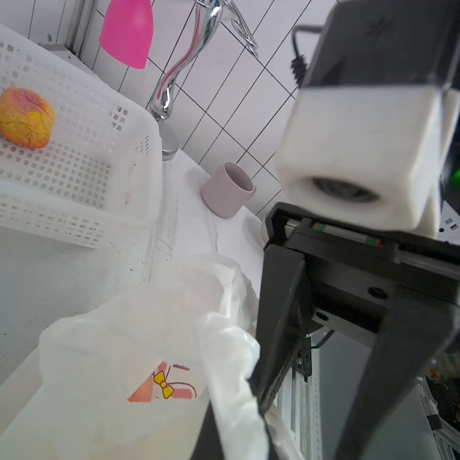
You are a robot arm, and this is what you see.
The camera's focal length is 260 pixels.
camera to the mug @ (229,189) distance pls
55.9 cm
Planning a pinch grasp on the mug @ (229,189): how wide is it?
11.9 cm
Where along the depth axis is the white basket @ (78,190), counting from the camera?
39.6 cm
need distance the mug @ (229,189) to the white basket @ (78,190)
28.7 cm
